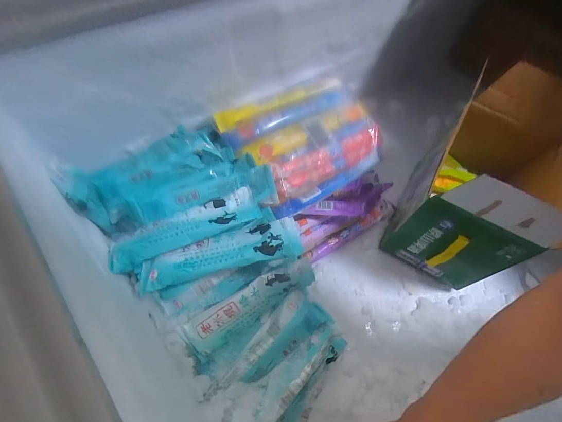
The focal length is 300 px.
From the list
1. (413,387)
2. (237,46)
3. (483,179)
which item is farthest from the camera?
(413,387)

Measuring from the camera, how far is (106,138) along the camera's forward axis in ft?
1.415

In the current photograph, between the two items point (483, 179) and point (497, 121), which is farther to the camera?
point (497, 121)

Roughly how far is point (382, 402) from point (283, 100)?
0.547 m

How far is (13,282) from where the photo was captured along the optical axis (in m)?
0.173

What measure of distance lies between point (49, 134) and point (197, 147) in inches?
7.06

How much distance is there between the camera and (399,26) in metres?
0.682

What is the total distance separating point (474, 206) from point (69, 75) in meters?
0.544

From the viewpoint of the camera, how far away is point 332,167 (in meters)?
0.531

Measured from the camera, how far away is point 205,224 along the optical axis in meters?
0.378

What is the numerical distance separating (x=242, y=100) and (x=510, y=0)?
0.770m

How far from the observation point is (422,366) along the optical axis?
0.513 metres

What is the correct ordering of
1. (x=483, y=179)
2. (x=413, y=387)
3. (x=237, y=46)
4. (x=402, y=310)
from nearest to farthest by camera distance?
1. (x=483, y=179)
2. (x=237, y=46)
3. (x=413, y=387)
4. (x=402, y=310)

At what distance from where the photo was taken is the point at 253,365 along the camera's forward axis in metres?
0.393

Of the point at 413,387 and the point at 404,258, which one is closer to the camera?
the point at 413,387

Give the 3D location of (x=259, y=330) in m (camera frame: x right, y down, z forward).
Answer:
(-0.031, 0.167, 0.415)

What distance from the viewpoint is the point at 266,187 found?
0.446m

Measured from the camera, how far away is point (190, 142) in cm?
45.1

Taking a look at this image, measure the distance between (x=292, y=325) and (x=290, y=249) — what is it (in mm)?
119

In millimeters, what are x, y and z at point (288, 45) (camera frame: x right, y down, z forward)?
(16, -332, 593)

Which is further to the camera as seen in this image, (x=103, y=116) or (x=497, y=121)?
(x=497, y=121)

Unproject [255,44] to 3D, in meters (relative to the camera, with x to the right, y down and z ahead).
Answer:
(-0.039, -0.254, 0.451)

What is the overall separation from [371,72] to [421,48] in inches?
5.36
